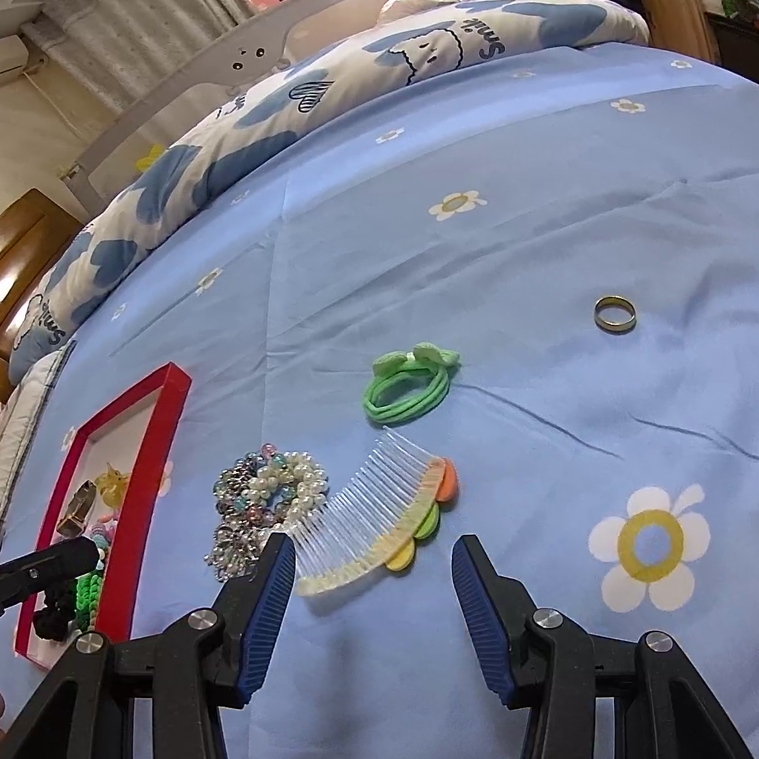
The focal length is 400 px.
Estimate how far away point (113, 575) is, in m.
0.224
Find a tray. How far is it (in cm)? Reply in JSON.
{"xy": [165, 441], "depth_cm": 30.7}
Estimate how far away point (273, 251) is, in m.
0.410
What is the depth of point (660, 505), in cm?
11.8
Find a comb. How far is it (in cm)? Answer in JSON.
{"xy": [367, 533], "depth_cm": 18.0}
